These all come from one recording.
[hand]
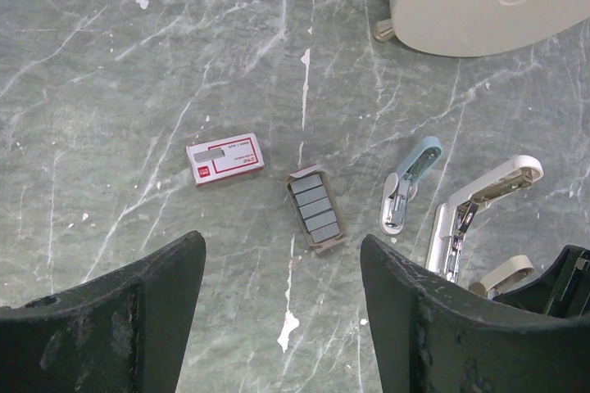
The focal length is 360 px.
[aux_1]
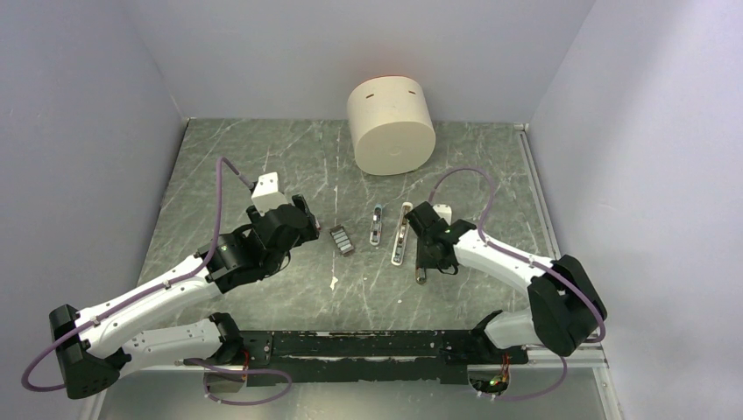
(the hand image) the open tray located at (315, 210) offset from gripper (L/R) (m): right by 0.025
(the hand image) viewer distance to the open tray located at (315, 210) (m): 0.367
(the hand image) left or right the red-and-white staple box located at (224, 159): left
